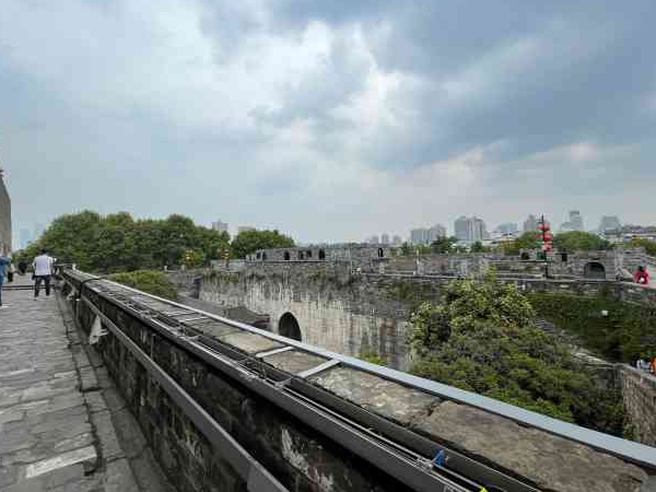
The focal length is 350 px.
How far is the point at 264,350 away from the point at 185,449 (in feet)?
2.60

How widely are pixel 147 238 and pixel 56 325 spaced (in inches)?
1587

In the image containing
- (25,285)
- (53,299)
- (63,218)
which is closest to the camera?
(53,299)

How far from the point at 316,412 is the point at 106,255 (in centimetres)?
4770

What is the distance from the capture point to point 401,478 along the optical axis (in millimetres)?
818

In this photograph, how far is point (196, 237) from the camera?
46607 millimetres

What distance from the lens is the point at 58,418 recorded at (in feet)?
10.6

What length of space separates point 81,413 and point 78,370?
1297 millimetres

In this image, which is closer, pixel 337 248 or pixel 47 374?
pixel 47 374

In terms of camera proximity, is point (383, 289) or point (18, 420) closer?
point (18, 420)

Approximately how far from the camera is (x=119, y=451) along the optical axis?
268cm

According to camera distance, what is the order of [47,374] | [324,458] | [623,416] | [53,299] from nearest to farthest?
[324,458]
[47,374]
[623,416]
[53,299]

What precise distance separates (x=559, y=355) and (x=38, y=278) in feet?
44.1

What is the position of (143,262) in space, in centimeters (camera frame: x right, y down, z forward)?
(-2216, 204, 4337)

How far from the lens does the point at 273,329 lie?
17531 millimetres

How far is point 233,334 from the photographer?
2.21 meters

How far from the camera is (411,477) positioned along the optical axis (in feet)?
2.64

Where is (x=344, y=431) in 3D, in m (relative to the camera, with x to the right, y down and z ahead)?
(0.05, 0.52, 0.99)

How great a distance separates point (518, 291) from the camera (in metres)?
8.59

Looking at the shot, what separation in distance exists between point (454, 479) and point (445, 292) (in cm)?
884

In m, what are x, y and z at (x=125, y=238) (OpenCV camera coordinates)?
(-23.69, -0.84, 42.12)

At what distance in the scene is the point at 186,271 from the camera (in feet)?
90.4
